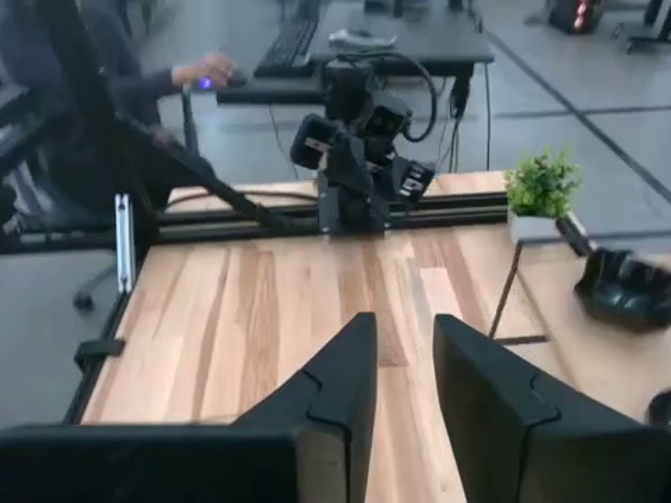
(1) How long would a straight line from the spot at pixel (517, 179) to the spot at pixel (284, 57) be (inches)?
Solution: around 31.9 inches
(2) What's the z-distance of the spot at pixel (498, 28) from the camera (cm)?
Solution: around 430.6 centimetres
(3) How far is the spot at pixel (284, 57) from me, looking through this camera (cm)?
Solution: around 124.9 centimetres
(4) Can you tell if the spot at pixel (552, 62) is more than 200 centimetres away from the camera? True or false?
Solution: true
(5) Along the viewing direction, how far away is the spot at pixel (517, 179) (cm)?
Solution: around 70.1 centimetres
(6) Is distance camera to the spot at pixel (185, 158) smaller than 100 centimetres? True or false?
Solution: true
